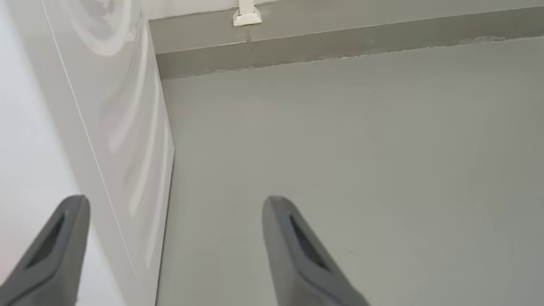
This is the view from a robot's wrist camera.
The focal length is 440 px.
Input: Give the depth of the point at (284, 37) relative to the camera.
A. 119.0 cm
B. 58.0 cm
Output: A. 119.0 cm
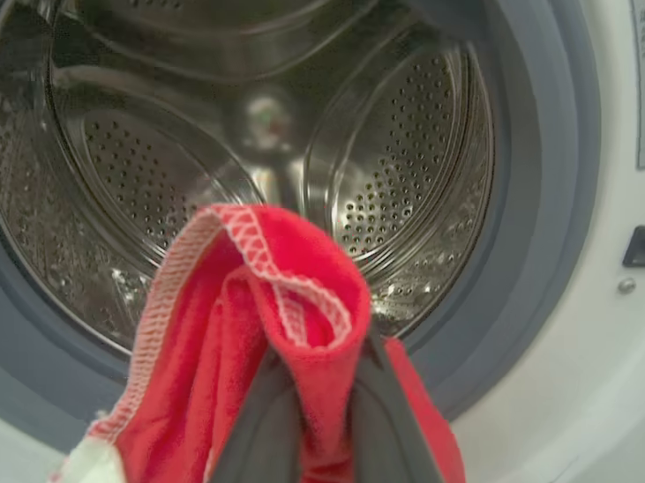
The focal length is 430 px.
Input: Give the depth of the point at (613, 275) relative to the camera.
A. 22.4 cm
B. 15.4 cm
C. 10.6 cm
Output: A. 22.4 cm
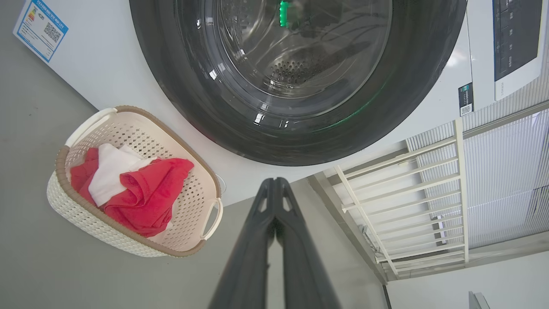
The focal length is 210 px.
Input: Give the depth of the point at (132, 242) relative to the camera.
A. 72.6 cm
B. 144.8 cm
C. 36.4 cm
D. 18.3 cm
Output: C. 36.4 cm
